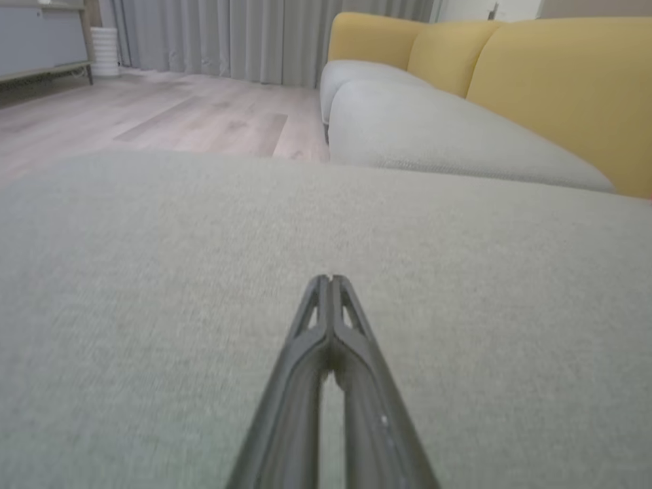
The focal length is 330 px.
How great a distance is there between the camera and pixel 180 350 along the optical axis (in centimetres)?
16.8

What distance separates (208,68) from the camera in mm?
3358

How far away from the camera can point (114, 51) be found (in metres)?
2.680

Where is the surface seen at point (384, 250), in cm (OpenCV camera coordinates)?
(4.5, 0.5, 25.5)

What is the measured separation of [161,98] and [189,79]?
37.63 inches

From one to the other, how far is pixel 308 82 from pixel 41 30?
2.180 m

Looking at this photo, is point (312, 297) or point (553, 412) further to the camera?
point (553, 412)

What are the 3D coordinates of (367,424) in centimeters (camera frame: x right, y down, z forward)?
(0.8, 3.3, 6.0)

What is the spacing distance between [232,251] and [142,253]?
60mm

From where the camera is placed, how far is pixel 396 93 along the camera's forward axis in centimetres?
112.4

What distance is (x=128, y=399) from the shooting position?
5.75 inches

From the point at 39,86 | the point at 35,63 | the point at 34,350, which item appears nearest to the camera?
the point at 34,350

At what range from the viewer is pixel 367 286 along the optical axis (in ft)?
0.722

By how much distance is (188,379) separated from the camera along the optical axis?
15.6cm

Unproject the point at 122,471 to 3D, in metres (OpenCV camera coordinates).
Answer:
(-0.081, 0.090, 0.125)

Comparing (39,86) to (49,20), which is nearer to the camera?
(49,20)

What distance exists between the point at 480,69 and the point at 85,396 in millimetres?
1750

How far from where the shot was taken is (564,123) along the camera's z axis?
3.014 feet

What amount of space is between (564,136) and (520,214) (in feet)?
2.588

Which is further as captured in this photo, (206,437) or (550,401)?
(550,401)

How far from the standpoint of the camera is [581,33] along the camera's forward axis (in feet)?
3.009

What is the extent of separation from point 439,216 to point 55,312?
29.5cm

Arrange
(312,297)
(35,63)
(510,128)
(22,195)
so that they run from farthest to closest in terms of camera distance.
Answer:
(35,63), (510,128), (22,195), (312,297)
